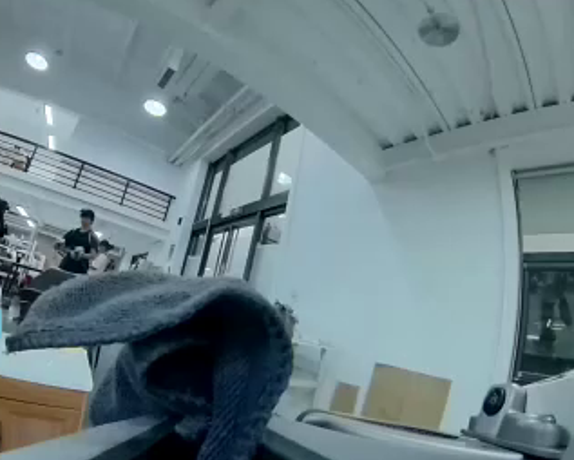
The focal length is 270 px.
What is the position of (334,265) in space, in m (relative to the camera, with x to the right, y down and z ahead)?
(0.487, 0.354, 2.866)

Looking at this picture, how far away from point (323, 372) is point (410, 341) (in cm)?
74.1

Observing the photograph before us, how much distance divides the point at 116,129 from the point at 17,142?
234.3cm

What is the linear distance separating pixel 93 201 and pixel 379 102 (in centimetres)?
588.3

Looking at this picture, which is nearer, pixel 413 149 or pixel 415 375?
pixel 415 375

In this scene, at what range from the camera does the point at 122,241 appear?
18.477 feet

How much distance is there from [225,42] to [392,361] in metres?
2.56

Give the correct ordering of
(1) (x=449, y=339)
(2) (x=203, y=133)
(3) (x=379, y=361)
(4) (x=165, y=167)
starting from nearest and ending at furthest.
(1) (x=449, y=339) < (3) (x=379, y=361) < (2) (x=203, y=133) < (4) (x=165, y=167)

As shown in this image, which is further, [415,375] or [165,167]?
[165,167]

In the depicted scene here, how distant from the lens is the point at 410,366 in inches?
77.97

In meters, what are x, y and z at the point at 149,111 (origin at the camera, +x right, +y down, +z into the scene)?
(-2.952, -2.832, 5.571)

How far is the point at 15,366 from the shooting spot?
0.50 metres

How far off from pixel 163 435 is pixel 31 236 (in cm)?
632.8

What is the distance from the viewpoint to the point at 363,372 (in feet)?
7.20

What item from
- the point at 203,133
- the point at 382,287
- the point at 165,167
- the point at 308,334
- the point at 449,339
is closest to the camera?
the point at 449,339

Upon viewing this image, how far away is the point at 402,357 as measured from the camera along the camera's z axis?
80.63 inches

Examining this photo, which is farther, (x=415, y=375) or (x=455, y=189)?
(x=455, y=189)

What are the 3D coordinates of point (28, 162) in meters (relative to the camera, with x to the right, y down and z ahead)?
(-5.408, -1.770, 4.237)

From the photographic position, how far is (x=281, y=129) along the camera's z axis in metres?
5.05

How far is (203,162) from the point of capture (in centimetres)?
664.4

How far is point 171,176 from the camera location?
6675 mm

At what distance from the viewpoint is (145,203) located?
20.136 ft

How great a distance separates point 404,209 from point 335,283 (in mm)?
944
